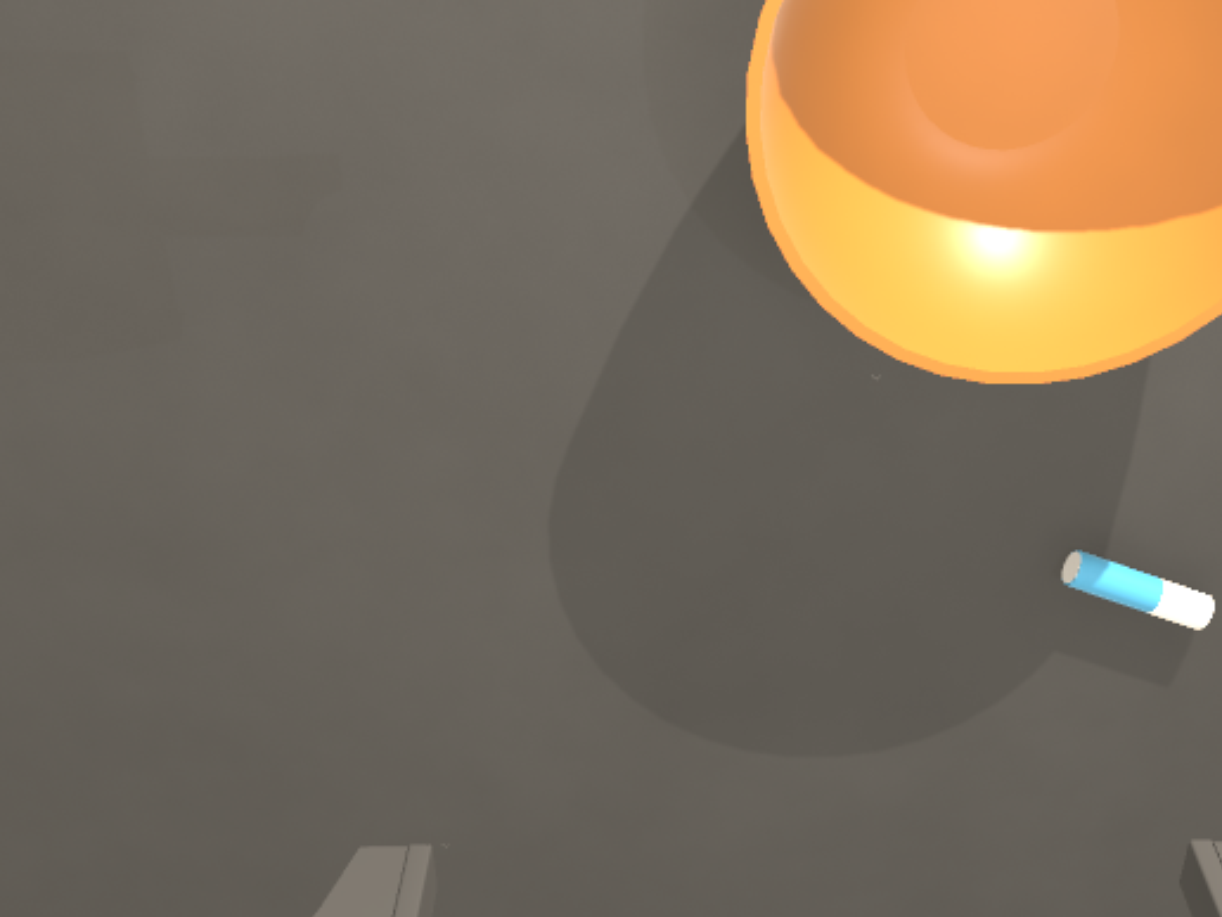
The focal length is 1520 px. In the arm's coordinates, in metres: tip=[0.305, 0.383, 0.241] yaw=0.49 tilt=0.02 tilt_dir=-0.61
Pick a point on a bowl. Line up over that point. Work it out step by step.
Bowl: at (1045, 167)
Going straight down, the gripper lands at: (725, 79)
Offset right in the picture ≈ 0.077 m
Offset up in the picture ≈ -0.019 m
Picture right, in the arm's axes = (cos(yaw), sin(yaw)) = (cos(0.49), sin(0.49)) = (0.882, 0.471)
Picture up, in the arm's axes = (-sin(yaw), cos(yaw)) = (-0.471, 0.882)
Move = offset right · picture right + offset up · picture up = 0.077 · (0.882, 0.471) + (-0.019) · (-0.471, 0.882) = (0.077, 0.020) m
Target = tip + move = (0.305, 0.383) + (0.077, 0.020) = (0.382, 0.403) m
Distance to move = √(0.077² + 0.020²) = 0.080 m
Lined up already (within 0.02 m)? 0.080 ≥ 0.02, so no
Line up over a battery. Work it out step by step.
Battery: at (1137, 591)
Going straight down, the gripper lands at: (725, 79)
Offset right in the picture ≈ 0.118 m
Offset up in the picture ≈ -0.141 m
Picture right, in the arm's axes = (cos(yaw), sin(yaw)) = (cos(0.49), sin(0.49)) = (0.882, 0.471)
Picture up, in the arm's axes = (-sin(yaw), cos(yaw)) = (-0.471, 0.882)
Move = offset right · picture right + offset up · picture up = 0.118 · (0.882, 0.471) + (-0.141) · (-0.471, 0.882) = (0.170, -0.069) m
Target = tip + move = (0.305, 0.383) + (0.170, -0.069) = (0.475, 0.314) m
Distance to move = √(0.170² + (-0.069)²) = 0.183 m
Lined up already (within 0.02 m)? 0.183 ≥ 0.02, so no
